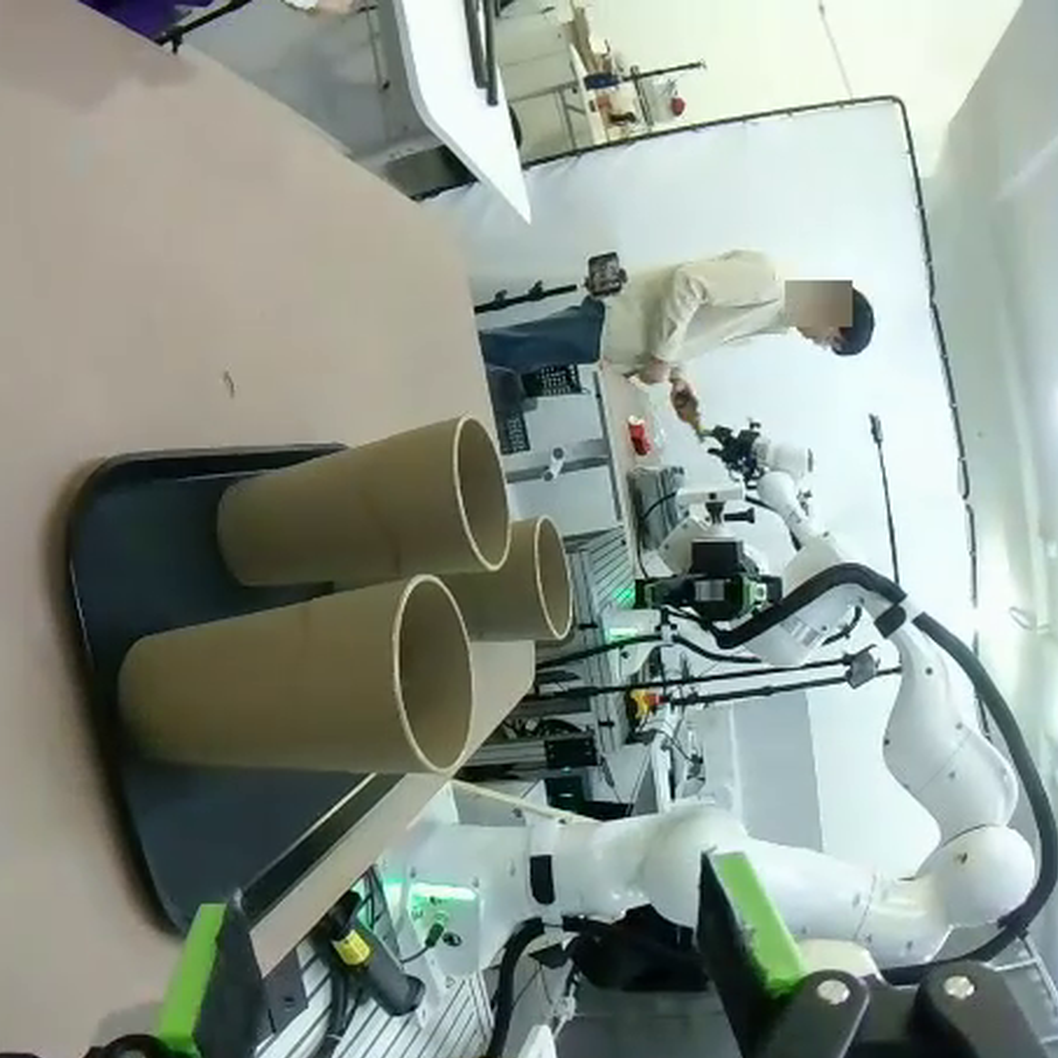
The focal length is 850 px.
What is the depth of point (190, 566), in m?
0.441
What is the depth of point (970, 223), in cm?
325.8
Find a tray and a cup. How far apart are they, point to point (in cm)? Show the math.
Tray: pixel (211, 830), depth ≈ 42.3 cm
Cup: pixel (409, 503), depth ≈ 42.5 cm
Difference across the image ≈ 20.4 cm
Depth difference = 42.5 - 42.3 = 0.2 cm
Total distance = √(difference across the image² + depth difference²) = √(20.4² + 0.2²) = 20.4 cm
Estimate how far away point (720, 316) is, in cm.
221.4
